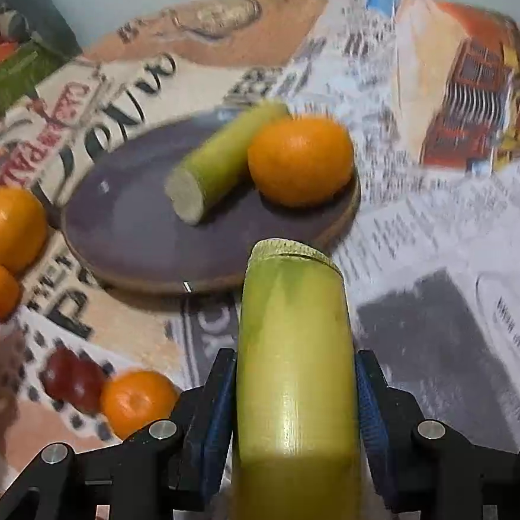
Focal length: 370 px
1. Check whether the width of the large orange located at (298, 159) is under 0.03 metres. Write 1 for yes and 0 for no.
0
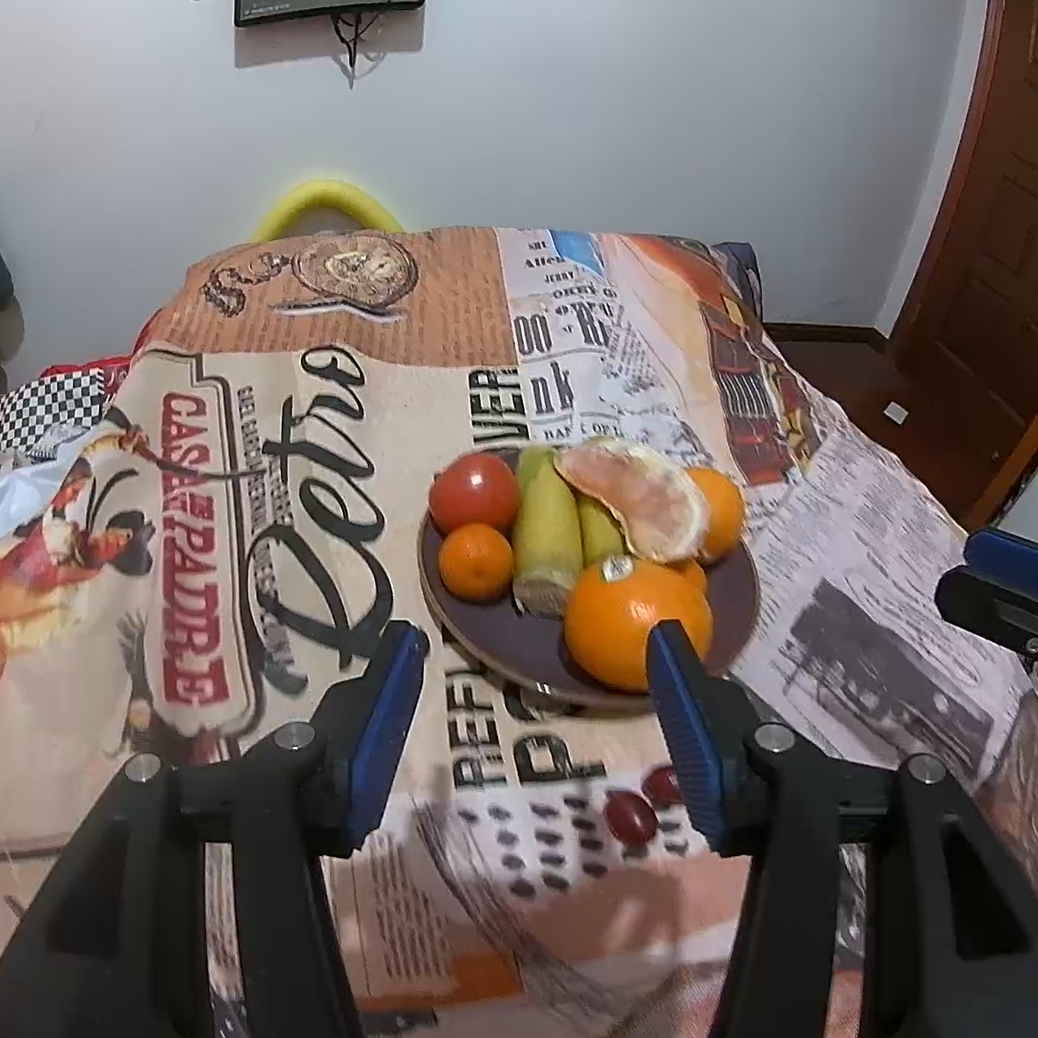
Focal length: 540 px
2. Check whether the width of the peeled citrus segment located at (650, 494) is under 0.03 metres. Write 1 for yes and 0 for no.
0
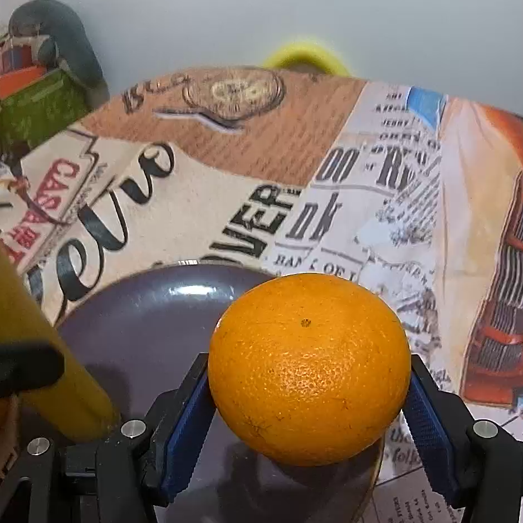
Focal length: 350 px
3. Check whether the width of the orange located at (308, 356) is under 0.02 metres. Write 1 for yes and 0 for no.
0
